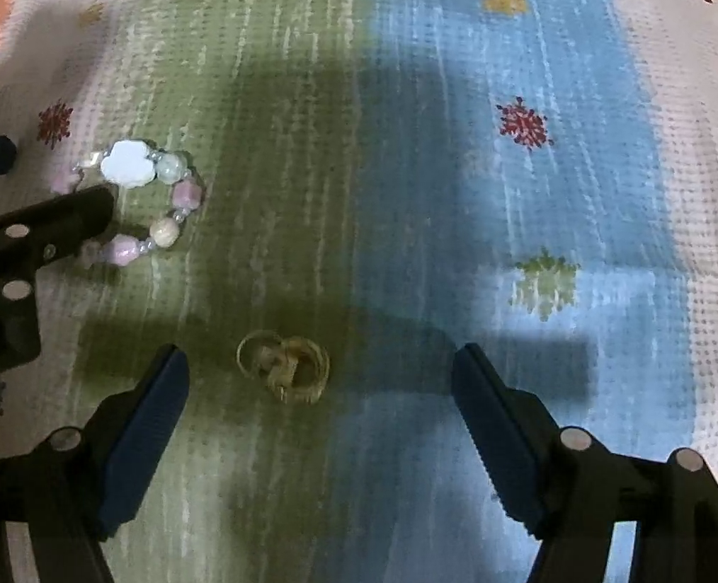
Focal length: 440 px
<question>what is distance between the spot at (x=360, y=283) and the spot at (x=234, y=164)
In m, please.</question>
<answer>0.057</answer>
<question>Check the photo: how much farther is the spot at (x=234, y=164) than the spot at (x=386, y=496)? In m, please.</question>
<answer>0.020</answer>
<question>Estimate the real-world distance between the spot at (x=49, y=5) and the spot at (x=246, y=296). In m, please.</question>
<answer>0.213</answer>
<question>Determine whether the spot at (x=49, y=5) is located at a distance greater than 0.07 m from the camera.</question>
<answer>yes</answer>
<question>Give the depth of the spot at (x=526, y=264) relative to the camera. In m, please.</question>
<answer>0.125</answer>
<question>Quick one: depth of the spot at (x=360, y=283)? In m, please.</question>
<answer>0.126</answer>
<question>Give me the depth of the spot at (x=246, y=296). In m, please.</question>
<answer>0.126</answer>
